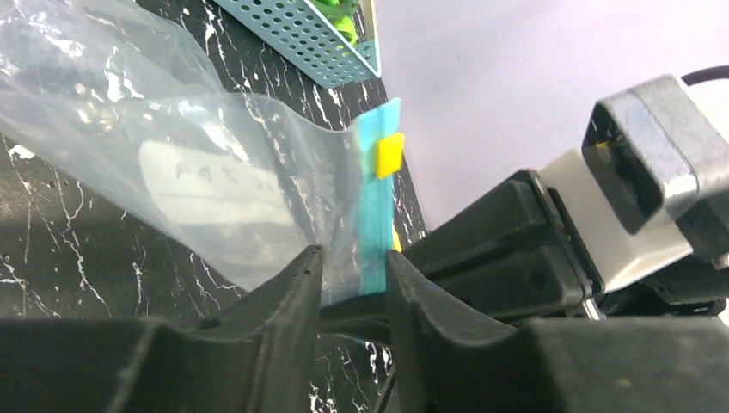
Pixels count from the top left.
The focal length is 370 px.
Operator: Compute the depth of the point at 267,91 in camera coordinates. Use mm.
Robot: 416 mm
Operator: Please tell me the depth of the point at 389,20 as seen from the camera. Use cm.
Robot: 76.1 cm
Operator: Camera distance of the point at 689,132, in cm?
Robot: 10.9 cm
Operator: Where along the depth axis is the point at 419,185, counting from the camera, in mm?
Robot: 858 mm
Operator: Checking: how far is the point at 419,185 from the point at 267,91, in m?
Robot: 0.509 m
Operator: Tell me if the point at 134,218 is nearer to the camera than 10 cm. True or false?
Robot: false
